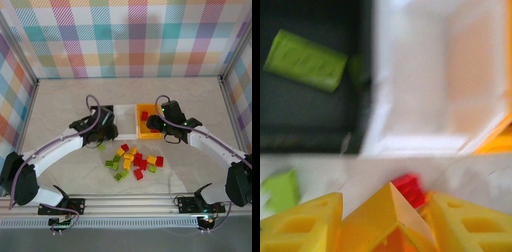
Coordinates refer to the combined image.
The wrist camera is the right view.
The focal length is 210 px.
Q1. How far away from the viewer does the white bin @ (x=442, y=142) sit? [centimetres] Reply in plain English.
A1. From where the picture was taken, the white bin @ (x=442, y=142) is about 20.1 centimetres away.

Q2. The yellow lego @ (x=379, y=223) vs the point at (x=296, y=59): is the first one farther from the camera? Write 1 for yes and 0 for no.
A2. 0

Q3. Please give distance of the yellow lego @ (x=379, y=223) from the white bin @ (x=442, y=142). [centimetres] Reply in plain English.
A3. Going straight from the yellow lego @ (x=379, y=223) to the white bin @ (x=442, y=142) covers 13.2 centimetres.

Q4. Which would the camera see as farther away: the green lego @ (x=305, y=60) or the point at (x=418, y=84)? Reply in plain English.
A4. Comparing the point at (x=418, y=84) and the green lego @ (x=305, y=60), the more distant object is the point at (x=418, y=84).

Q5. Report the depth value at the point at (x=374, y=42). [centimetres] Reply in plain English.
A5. The distance between the lens and the point at (x=374, y=42) is 14.4 centimetres.

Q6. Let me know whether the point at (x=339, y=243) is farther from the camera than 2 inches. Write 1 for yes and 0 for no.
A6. 1

